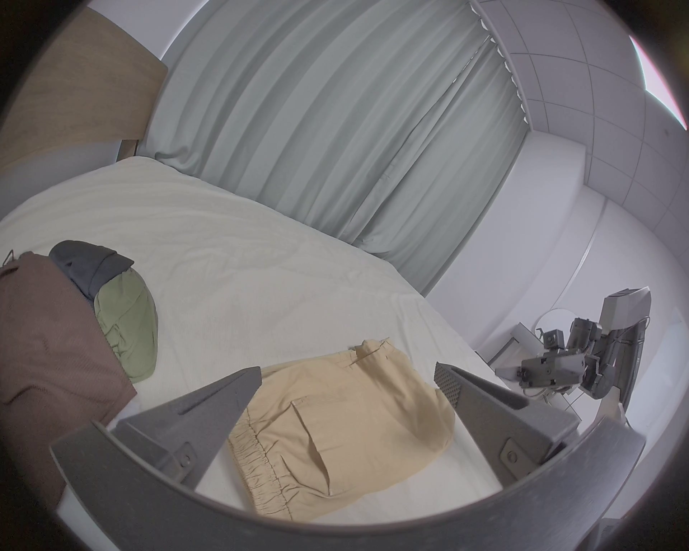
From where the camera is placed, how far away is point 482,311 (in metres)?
1.734

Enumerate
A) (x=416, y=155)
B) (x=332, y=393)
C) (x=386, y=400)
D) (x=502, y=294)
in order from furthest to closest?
1. (x=502, y=294)
2. (x=416, y=155)
3. (x=386, y=400)
4. (x=332, y=393)

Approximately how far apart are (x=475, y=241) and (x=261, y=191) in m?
2.162

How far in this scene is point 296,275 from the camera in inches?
21.21

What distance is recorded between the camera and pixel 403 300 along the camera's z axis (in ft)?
3.089

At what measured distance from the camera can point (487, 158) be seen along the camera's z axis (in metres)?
1.345

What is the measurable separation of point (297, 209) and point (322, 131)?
1.630ft

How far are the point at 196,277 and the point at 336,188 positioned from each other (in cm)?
106.0

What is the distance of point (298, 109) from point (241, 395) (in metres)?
1.187

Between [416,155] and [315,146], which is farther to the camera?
[416,155]

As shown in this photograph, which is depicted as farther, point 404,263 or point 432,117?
point 404,263

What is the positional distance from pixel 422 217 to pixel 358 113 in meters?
0.974

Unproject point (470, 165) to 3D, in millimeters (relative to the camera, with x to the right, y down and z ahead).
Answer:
(1154, -1015, 1342)

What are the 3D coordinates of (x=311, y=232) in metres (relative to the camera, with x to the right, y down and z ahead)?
(-0.194, -0.262, 1.085)

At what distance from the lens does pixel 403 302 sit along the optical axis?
2.977ft

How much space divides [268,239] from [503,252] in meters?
2.227

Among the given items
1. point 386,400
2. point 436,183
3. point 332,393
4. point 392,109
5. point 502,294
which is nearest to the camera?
point 332,393

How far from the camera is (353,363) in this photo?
0.341 m

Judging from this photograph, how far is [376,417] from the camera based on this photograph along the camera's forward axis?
261 mm

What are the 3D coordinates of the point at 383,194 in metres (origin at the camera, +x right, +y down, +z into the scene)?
(0.274, -0.581, 1.242)

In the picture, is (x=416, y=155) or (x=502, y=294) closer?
(x=416, y=155)

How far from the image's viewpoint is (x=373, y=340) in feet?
1.280

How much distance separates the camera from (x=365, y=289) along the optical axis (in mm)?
767
